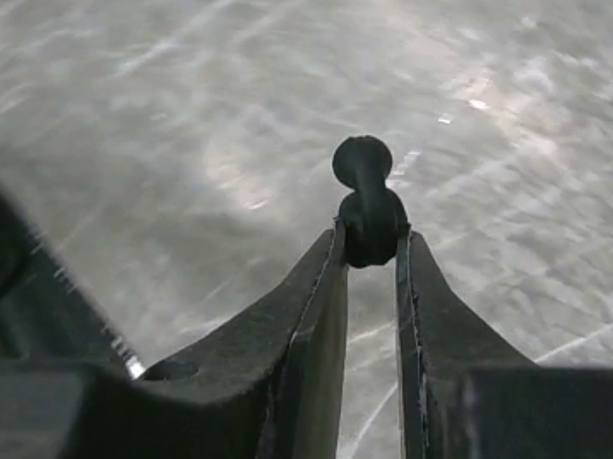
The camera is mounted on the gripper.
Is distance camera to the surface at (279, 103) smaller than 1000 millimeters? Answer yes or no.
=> Yes
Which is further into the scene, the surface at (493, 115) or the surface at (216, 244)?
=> The surface at (216, 244)
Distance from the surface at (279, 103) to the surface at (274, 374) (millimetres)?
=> 357 millimeters
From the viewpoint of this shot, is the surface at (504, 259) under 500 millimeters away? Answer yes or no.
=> Yes
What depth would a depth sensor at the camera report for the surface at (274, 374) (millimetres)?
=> 77 millimeters
